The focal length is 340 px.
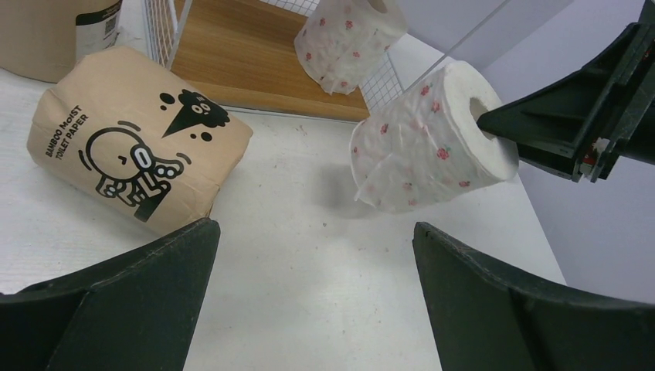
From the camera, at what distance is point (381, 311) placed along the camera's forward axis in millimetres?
376

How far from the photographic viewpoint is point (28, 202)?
0.239 meters

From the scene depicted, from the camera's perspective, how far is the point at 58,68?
10.54 inches

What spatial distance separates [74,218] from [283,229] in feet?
0.585

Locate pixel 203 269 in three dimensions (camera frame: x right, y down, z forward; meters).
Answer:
(-0.049, 0.032, 0.133)

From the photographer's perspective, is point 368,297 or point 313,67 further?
point 313,67

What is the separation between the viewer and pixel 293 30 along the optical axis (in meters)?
0.488

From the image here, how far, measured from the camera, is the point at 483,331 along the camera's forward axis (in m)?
0.083

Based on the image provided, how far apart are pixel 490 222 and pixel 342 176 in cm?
32.8

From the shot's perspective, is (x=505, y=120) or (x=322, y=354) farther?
(x=322, y=354)

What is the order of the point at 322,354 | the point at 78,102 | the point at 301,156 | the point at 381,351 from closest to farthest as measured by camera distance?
the point at 78,102, the point at 322,354, the point at 381,351, the point at 301,156

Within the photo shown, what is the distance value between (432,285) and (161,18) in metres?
0.361

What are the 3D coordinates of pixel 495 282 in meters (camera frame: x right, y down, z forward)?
(0.041, 0.022, 0.080)

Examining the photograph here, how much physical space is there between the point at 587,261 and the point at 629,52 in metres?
0.586

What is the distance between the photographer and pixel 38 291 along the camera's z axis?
7.0cm

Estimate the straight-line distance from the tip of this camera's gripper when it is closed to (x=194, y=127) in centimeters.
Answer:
13.1

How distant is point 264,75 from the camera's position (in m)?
0.413

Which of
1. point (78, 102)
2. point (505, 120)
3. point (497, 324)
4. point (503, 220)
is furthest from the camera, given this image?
point (503, 220)

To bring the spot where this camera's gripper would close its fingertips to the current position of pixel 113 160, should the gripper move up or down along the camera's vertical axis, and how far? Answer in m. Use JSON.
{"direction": "up", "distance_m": 0.035}

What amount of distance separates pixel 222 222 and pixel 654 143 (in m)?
0.343

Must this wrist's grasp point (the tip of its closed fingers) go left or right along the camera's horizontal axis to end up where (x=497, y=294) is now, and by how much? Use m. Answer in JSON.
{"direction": "right", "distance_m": 0.045}

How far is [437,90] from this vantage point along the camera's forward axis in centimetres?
25.6

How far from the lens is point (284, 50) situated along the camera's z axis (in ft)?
1.498

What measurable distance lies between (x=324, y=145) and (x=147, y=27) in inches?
9.37

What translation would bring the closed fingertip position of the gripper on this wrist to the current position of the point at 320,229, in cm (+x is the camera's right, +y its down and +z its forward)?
(-0.1, 2.7, 22.7)

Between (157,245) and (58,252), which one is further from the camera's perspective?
(58,252)

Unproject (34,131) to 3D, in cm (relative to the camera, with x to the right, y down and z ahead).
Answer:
(-17.5, -3.5, 19.8)
